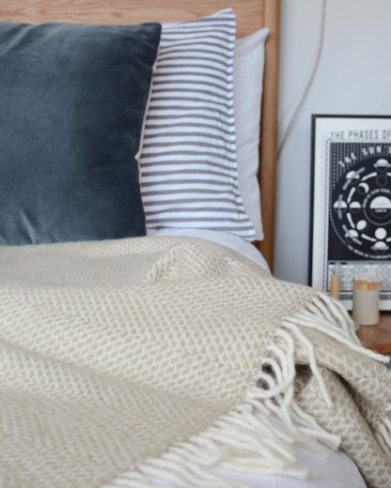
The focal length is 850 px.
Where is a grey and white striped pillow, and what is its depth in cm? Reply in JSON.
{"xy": [194, 132], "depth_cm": 183.3}
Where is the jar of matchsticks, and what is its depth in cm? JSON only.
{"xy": [366, 300], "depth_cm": 181.9}
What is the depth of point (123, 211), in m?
1.645
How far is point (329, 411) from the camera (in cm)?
109.6
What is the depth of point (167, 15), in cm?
211.4
